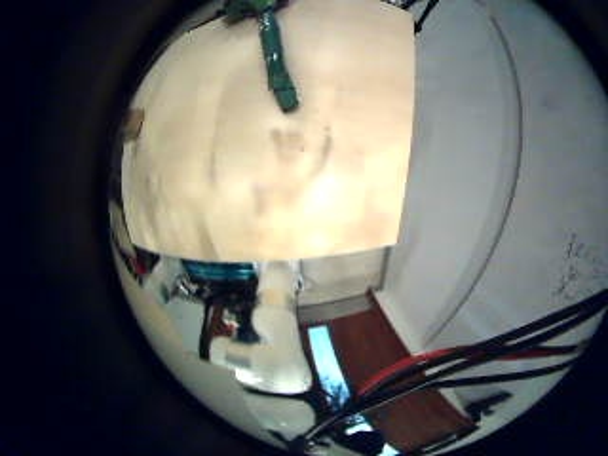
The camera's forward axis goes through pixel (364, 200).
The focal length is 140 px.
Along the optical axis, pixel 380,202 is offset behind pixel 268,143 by 137 mm.
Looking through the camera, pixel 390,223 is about 402 mm away.
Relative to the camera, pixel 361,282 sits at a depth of 1517 mm.
